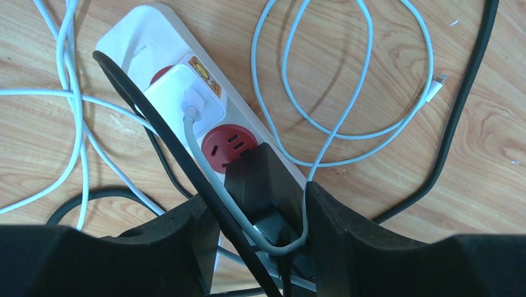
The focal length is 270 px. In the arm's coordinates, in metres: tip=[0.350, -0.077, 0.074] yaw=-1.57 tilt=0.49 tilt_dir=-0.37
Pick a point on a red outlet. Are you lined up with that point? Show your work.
Red outlet: at (229, 139)
Where the gripper would land: (266, 184)
Error right in the picture ≈ -0.019 m
Error up in the picture ≈ 0.018 m
Picture right, in the arm's axes = (cos(yaw), sin(yaw)) = (cos(-1.57), sin(-1.57)) = (0.001, -1.000)
Picture up, in the arm's axes = (-sin(yaw), cos(yaw)) = (1.000, 0.001)
Move = error right · picture right + error up · picture up = -0.019 · (0.001, -1.000) + 0.018 · (1.000, 0.001) = (0.018, 0.019) m
Goal = tip + move = (0.350, -0.077) + (0.018, 0.019) = (0.368, -0.058) m
Length of the move = √(0.018² + 0.019²) = 0.026 m
Lined up (within 0.02 m)? 0.026 ≥ 0.02, so no
